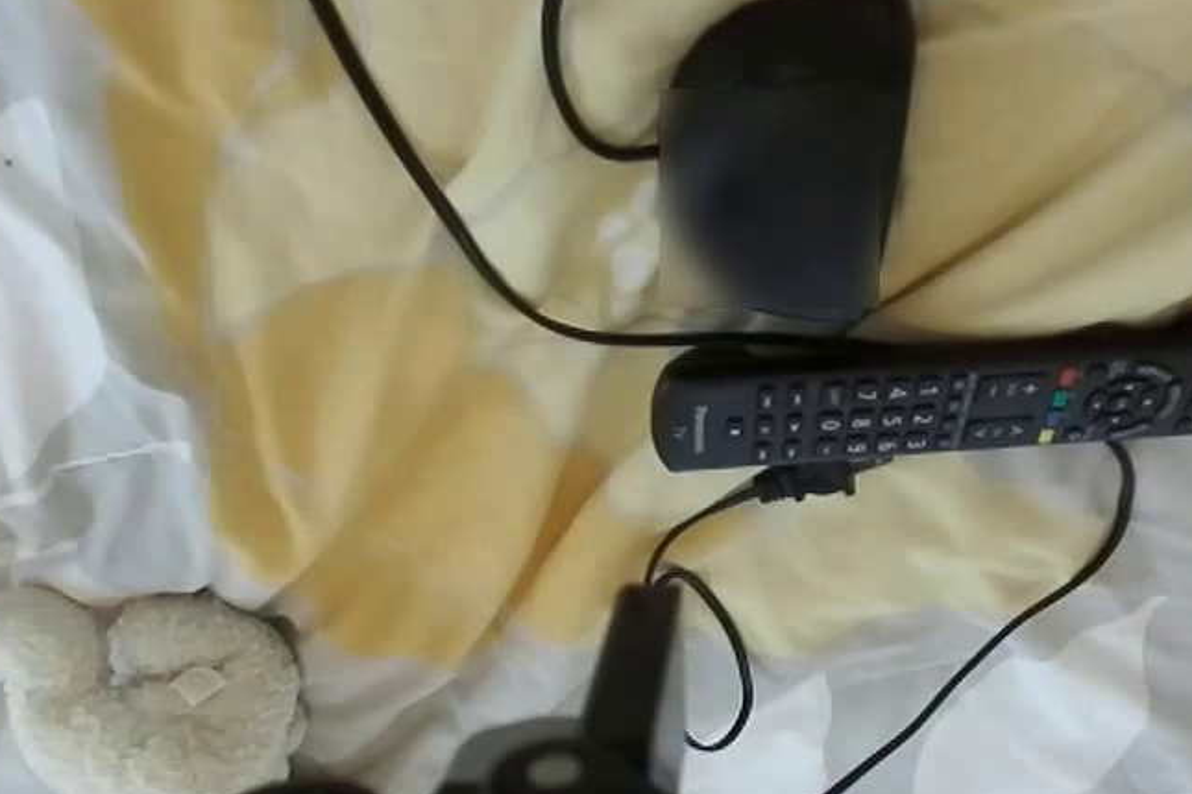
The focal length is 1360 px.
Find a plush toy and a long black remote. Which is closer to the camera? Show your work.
Plush toy: pixel (152, 702), depth ≈ 52.6 cm
Long black remote: pixel (851, 401), depth ≈ 44.7 cm
Compare the depths: 44.7 < 52.6
Closer to the camera: long black remote
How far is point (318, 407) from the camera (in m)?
0.469
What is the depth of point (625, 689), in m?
0.130
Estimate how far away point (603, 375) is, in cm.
46.5
